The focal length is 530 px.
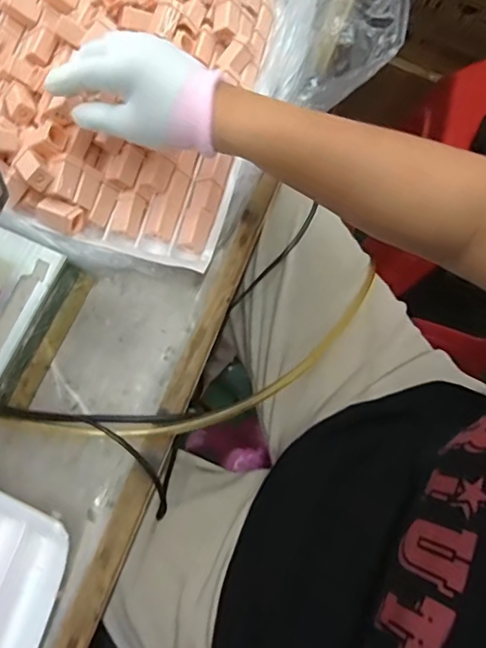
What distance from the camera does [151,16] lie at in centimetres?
46.2

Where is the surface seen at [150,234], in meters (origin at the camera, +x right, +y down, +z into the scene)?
(-0.083, -0.080, 0.451)

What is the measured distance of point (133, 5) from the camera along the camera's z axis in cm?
46.3

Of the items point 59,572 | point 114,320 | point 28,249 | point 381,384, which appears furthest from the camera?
point 381,384

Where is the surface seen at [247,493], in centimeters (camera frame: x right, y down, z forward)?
(0.0, 15.6, 51.0)

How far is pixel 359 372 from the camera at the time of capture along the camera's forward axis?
1.695ft

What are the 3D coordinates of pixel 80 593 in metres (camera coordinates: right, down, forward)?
(-0.113, 0.183, 0.362)

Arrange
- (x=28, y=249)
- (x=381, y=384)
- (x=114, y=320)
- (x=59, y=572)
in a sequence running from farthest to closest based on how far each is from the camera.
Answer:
(x=381, y=384), (x=114, y=320), (x=28, y=249), (x=59, y=572)

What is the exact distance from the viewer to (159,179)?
0.446 metres

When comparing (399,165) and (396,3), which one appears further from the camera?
(396,3)

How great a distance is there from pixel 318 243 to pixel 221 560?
0.321 metres

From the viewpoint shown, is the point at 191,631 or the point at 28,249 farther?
the point at 191,631

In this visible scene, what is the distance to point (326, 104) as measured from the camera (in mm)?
481

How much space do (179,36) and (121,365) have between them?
307 millimetres

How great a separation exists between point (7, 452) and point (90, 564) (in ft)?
0.346

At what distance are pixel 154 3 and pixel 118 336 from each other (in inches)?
12.22

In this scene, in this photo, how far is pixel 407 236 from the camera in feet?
1.340

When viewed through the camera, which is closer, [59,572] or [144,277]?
[59,572]

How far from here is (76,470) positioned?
40.1cm

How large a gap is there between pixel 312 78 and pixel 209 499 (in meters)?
0.398

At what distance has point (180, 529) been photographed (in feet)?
1.575

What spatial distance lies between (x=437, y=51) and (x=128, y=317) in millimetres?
783

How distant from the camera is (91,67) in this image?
1.148 feet
